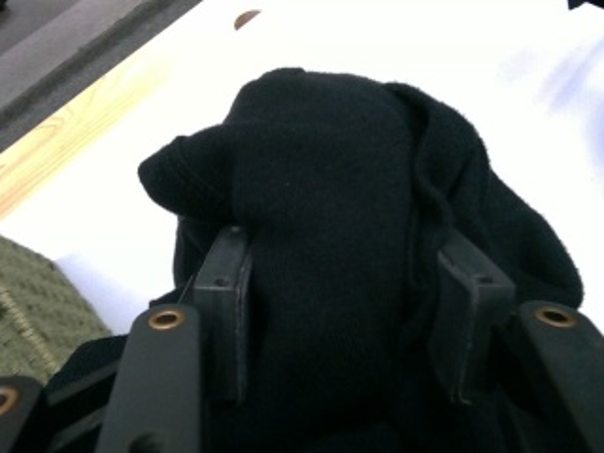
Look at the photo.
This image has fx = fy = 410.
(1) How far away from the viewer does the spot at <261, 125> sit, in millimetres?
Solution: 92
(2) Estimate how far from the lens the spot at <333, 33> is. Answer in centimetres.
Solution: 47.6
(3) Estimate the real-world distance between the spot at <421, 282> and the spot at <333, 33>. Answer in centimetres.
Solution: 45.6
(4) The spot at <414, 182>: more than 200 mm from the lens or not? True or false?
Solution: false
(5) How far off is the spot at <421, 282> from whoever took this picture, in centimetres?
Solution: 8.6
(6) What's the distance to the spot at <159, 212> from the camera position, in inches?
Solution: 15.2
